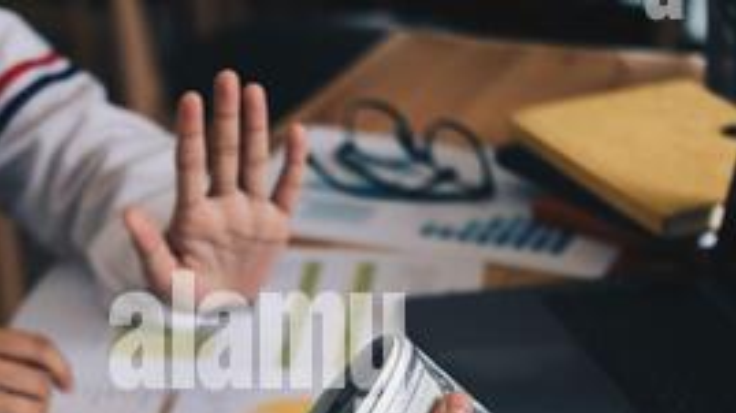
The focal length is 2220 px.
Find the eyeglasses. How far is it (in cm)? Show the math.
Pixel: (409, 160)
Edge pixels: (313, 157), (493, 170)
Apparent span = √((493 − 313)² + (170 − 157)²) = 180 px
True span ≈ 12.5 cm
Depth = focal length × true span / apparent span = 2220 × 12.5 / 180 = 154.2 cm
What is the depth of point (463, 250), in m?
1.406
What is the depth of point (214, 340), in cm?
128.3
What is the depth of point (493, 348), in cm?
124.3
